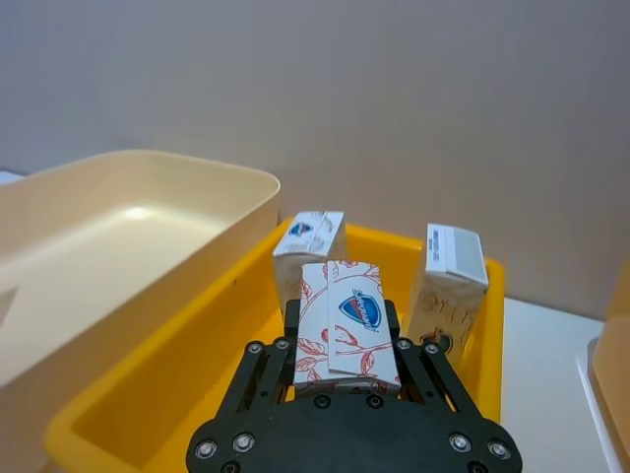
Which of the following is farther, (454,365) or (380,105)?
(380,105)

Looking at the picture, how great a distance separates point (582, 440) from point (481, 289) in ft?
0.429

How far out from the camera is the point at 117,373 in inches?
7.37

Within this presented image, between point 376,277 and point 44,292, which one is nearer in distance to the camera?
point 376,277

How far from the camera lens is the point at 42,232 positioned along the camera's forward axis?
41.0cm

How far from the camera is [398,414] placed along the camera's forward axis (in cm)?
11.3

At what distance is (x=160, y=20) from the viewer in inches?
15.44

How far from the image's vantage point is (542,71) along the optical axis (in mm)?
281

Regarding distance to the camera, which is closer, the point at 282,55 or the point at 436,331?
the point at 436,331

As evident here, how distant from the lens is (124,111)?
1.547ft

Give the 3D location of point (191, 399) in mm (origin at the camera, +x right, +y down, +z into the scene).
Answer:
(-79, 103, 244)

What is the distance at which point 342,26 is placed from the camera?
324 mm

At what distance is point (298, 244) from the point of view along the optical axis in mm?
234

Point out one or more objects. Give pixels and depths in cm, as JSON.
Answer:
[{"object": "blue-red logo", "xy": [366, 310], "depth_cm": 15.0}]

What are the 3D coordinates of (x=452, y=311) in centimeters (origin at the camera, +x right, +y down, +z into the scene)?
(7.8, 4.3, 22.3)

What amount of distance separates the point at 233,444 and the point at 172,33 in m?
0.411

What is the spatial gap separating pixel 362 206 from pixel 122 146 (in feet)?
1.085

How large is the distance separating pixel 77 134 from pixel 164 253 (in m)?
0.255
